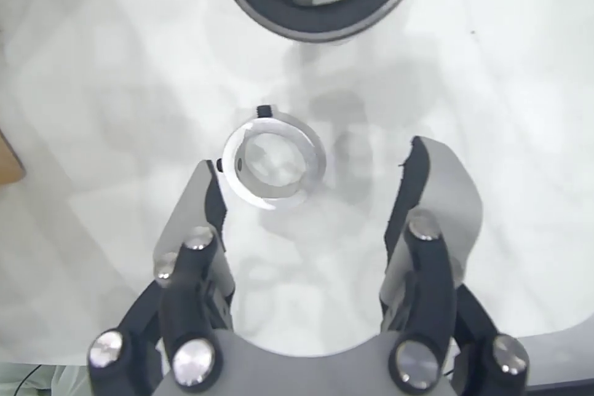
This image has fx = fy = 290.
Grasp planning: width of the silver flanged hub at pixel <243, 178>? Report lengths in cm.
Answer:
5.0 centimetres
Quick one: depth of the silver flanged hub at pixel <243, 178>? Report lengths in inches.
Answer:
6.3 inches
